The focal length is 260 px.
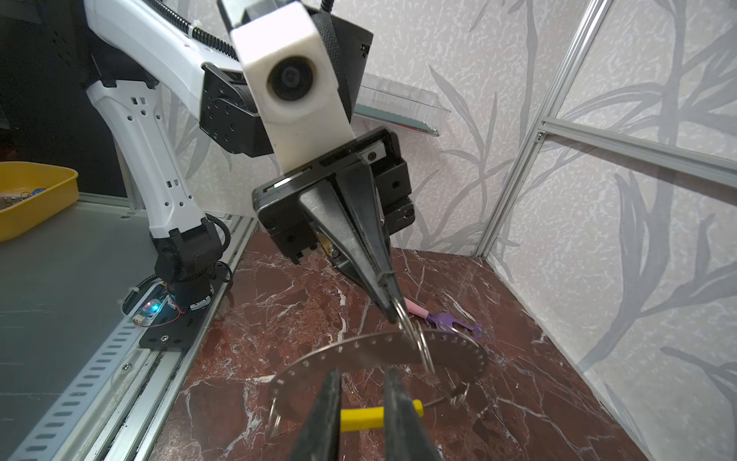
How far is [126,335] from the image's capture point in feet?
1.324

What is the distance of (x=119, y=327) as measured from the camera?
16.24 inches

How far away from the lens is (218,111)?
0.234 metres

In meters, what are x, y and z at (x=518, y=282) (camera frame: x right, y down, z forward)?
(0.455, 0.133, 0.738)

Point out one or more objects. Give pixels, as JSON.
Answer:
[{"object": "keyring", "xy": [359, 347]}, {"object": "yellow sleeve", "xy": [361, 417]}]

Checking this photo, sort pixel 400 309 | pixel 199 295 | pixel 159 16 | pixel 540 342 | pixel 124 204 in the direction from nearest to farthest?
pixel 400 309, pixel 159 16, pixel 199 295, pixel 540 342, pixel 124 204

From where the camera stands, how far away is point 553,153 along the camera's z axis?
667mm

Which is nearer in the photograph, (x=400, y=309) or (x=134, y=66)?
(x=400, y=309)

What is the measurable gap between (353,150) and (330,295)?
0.434 m

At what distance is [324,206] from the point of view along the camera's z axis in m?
0.143

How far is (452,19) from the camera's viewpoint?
58.4 cm

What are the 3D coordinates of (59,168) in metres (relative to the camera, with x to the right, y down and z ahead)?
(-0.725, -0.146, 0.627)

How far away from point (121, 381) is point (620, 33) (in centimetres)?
106.5

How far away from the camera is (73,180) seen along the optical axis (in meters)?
0.625

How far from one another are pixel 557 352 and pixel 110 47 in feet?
2.870

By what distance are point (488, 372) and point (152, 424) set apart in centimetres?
52.0

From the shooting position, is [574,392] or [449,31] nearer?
[574,392]

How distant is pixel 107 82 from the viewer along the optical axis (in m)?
0.308
